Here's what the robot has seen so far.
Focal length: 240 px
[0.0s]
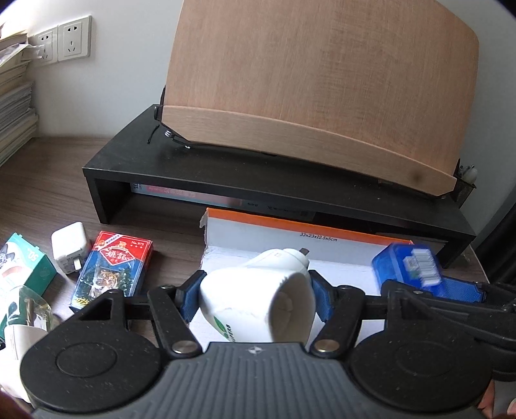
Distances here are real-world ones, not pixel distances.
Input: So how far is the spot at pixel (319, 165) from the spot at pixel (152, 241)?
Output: about 192 mm
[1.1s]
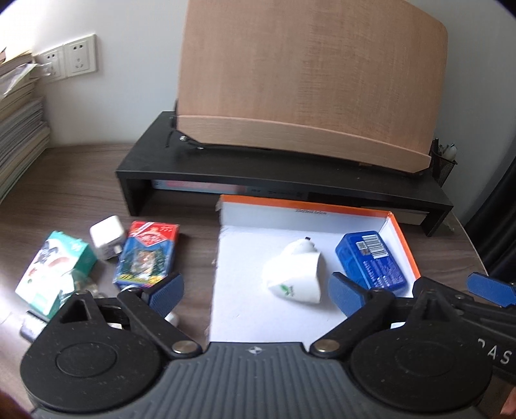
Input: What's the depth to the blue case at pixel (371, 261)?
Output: about 251 mm
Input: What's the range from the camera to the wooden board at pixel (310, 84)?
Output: about 266 mm
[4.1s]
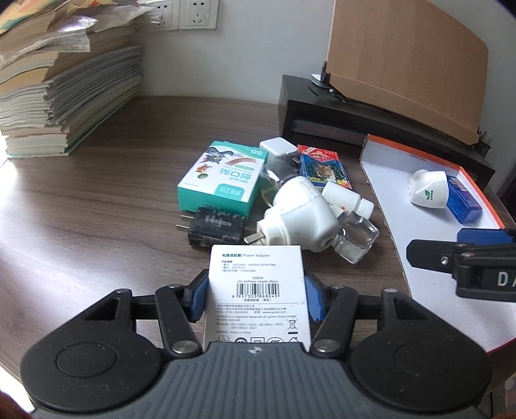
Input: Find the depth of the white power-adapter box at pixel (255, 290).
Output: about 131 mm
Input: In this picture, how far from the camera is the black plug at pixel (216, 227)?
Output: about 201 mm
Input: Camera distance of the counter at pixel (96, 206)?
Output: about 227 mm
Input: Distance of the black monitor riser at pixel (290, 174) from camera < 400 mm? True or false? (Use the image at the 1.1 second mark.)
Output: true
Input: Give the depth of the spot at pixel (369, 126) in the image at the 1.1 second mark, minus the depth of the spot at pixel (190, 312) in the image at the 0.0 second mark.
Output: 191 mm
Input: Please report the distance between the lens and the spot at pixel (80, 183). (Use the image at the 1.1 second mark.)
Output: about 339 mm
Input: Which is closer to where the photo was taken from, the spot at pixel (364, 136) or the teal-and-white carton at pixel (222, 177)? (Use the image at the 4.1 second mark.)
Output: the teal-and-white carton at pixel (222, 177)
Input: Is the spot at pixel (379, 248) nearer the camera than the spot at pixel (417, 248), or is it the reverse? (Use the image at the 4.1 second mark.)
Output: the spot at pixel (417, 248)
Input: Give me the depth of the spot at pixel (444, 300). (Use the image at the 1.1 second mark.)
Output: about 74 mm
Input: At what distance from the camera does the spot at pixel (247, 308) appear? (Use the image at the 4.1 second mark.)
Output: about 124 mm
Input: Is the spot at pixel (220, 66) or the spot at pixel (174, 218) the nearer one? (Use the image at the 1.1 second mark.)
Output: the spot at pixel (220, 66)
